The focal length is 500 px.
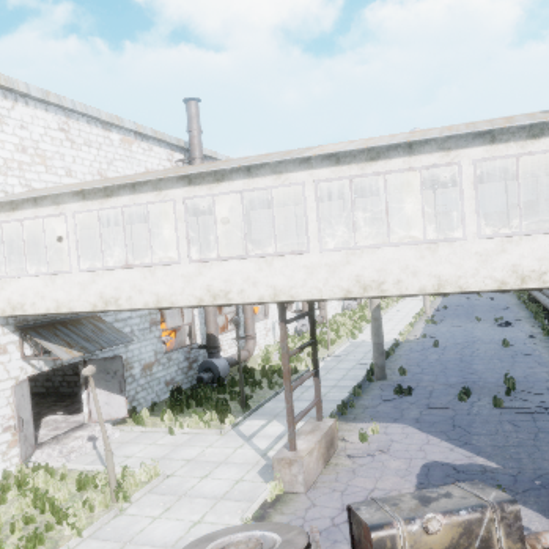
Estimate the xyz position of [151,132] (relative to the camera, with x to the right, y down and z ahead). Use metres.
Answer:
(-5.03, -5.91, 21.52)

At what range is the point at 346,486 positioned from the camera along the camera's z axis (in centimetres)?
1163

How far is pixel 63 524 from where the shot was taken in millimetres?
10842

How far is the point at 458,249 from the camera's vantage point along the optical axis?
31.6 ft

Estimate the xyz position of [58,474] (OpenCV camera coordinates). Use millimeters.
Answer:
(-5741, 5387, 13946)

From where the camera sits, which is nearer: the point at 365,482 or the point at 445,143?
the point at 445,143

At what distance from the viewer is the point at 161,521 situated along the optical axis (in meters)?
11.0

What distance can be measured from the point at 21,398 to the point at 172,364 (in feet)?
26.3

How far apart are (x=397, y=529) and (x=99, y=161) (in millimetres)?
17629

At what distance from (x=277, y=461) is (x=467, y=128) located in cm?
841

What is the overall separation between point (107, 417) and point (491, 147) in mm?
14867

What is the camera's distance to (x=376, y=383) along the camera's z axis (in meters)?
20.7

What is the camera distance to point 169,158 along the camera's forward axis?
75.6 feet

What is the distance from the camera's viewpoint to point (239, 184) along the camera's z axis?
37.1 feet

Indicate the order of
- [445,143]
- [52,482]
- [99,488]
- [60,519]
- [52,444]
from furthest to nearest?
[52,444] > [52,482] > [99,488] > [60,519] > [445,143]

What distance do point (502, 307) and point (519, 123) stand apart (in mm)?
36278

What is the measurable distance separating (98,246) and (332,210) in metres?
32.5

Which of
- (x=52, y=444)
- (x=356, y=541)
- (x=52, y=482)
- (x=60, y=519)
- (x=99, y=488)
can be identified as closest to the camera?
(x=356, y=541)

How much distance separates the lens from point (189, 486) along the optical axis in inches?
495

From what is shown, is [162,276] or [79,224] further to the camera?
[79,224]

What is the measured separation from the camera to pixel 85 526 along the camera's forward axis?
11.0 meters

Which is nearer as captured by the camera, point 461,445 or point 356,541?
point 356,541

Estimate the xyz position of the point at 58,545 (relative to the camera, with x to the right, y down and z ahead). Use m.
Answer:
(-4.32, 5.49, 10.48)
